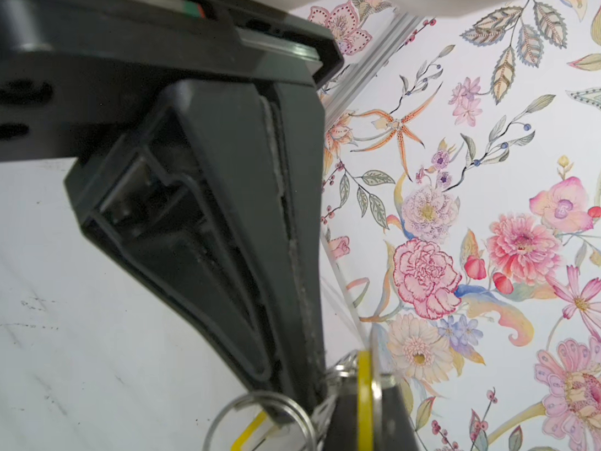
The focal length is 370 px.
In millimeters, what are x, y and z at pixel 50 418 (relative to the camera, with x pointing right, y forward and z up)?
(-220, 403, -161)

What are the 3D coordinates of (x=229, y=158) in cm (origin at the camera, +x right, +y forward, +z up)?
(-1.5, 8.4, 1.4)

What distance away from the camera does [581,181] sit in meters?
0.518

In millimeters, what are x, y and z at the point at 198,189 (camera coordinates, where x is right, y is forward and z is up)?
(-22, 87, 8)

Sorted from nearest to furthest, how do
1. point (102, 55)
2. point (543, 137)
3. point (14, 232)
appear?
point (102, 55)
point (14, 232)
point (543, 137)

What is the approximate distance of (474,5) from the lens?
0.211 ft

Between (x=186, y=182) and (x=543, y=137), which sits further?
(x=543, y=137)

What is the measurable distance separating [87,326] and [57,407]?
0.261 feet

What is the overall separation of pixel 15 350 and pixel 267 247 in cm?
42.7

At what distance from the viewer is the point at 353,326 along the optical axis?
744 mm

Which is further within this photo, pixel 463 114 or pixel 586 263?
pixel 463 114

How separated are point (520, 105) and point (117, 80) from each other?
0.699m

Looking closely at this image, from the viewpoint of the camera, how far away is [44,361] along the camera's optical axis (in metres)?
0.424

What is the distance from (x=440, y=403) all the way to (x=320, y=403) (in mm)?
668

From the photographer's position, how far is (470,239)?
2.123 feet

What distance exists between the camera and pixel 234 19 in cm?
9.7

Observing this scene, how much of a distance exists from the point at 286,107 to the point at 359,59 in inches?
32.62

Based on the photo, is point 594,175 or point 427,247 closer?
point 594,175

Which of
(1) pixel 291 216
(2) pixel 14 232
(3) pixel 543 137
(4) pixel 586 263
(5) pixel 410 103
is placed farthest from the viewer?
(5) pixel 410 103

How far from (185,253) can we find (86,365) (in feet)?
1.277

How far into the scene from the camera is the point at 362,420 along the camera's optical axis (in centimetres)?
8.0

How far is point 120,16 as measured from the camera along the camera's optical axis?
0.072 meters

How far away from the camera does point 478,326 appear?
626 millimetres
